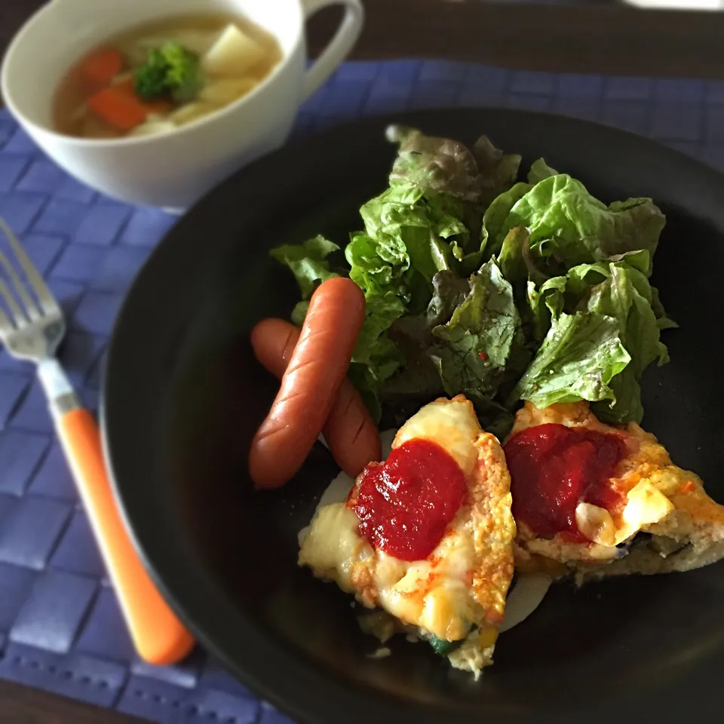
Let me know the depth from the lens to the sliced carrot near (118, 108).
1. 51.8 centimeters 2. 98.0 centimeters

1.

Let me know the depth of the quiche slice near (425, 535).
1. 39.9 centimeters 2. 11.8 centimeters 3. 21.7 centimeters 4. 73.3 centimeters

1.

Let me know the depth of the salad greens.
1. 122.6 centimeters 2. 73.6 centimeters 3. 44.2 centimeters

3.

